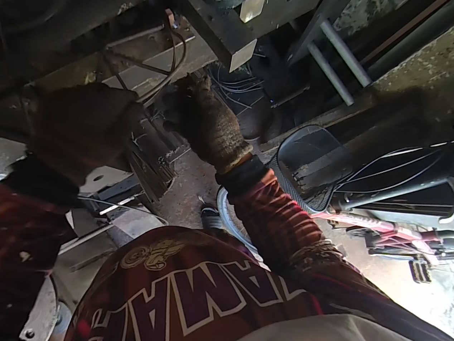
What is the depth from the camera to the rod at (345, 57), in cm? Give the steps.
Edge pixels: (322, 22), (368, 85)
Real span across the line of sight ≈ 23.2 cm
Span in pixels = √((368 - 322)² + (85 - 22)²) = 78 px
Focal length ≈ 220 px
Distance = focal length · real span / span in pixels = 220 · 23.2 / 78 = 65.4 cm
